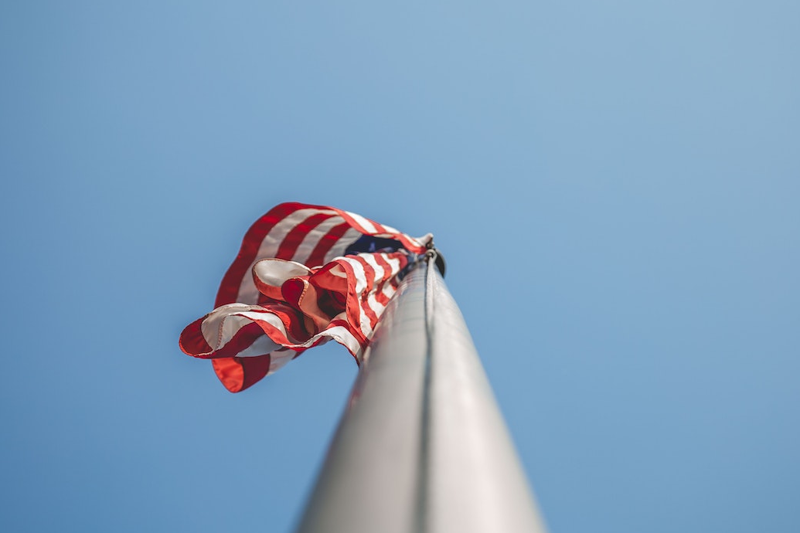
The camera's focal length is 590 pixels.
The pole shaft is at a depth of 1.0 m.
From the lens, the furled flag at (299, 290) is about 2.8 m away.
Comparing pixel (274, 238) with pixel (304, 307), the object at greater depth is pixel (274, 238).
The vector from the pole shaft at (420, 470) to the furled flag at (299, 290) has a length of 2.0 m.
